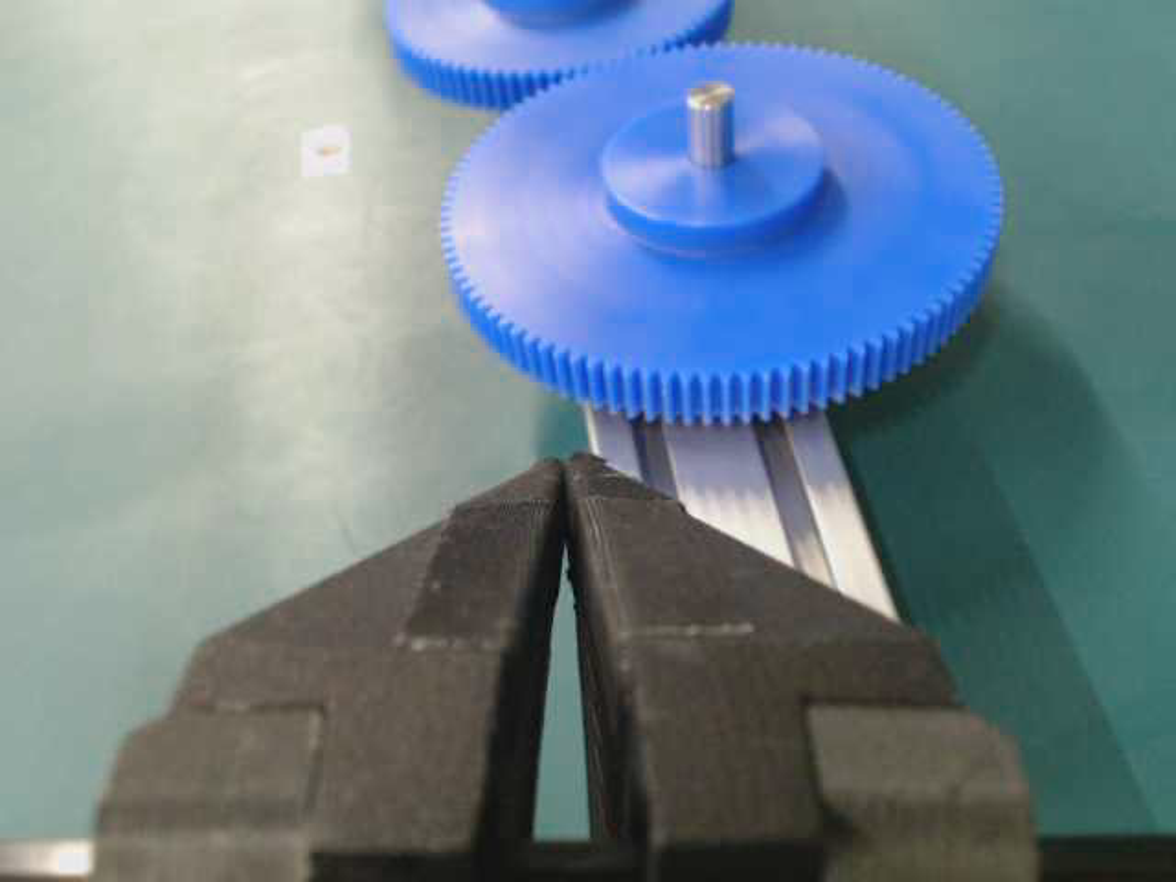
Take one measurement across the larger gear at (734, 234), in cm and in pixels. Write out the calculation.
Physical span ≈ 14.4 cm
Opposite edges: (443, 234), (998, 234)
Apparent span = 998 − 443 = 555 px
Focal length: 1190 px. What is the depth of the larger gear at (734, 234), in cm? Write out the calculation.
Depth = focal length × physical span ÷ apparent span = 1190 × 14.4 ÷ 555 = 30.9 cm
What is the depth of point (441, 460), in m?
0.341
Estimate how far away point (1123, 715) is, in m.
0.266
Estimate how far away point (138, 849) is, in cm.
7.0
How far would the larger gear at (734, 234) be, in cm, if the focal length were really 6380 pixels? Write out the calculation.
Depth = focal length × physical span ÷ apparent span = 6380 × 14.4 ÷ 555 = 165.5 cm
